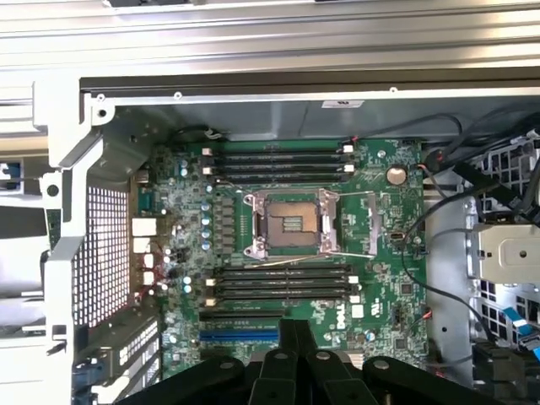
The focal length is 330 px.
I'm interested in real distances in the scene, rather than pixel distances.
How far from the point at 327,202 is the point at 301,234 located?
4.4cm

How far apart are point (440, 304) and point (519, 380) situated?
98 millimetres

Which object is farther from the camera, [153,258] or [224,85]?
[153,258]

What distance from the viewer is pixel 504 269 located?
27.1cm

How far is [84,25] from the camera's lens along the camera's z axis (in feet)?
1.271

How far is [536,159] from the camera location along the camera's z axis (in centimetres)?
27.8

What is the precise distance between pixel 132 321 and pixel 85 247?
98 mm

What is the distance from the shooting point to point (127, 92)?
21.3cm

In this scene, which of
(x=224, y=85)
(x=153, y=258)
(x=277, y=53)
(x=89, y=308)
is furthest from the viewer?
(x=277, y=53)

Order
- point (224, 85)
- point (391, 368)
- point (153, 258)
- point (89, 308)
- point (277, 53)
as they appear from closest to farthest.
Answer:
point (391, 368) < point (224, 85) < point (89, 308) < point (153, 258) < point (277, 53)

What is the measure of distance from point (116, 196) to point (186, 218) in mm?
79

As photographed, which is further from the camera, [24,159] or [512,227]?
[24,159]

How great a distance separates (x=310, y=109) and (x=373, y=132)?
101mm

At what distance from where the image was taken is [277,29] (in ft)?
1.246

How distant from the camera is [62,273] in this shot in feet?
0.683

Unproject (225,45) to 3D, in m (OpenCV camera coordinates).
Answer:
(-0.050, -0.185, 0.381)

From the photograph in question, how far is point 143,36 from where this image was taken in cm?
38.5

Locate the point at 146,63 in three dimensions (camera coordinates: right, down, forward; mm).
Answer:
(-143, -166, 383)

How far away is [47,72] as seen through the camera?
38.7 cm

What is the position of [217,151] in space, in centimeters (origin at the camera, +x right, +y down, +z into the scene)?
(-5.6, -5.9, 35.8)

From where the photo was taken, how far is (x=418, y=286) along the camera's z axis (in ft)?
1.163

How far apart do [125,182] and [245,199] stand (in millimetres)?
121

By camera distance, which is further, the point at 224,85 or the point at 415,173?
the point at 415,173
